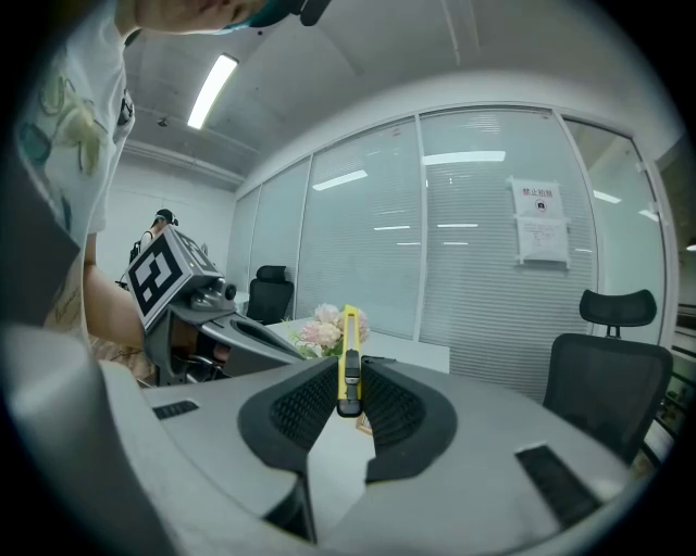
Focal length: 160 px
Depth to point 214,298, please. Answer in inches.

5.3 inches

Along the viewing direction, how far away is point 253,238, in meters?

2.282 meters

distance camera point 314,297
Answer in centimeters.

144.0 centimeters

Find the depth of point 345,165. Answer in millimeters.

1320 millimeters

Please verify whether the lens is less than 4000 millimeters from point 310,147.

Yes

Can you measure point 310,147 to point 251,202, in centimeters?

152.3 centimeters

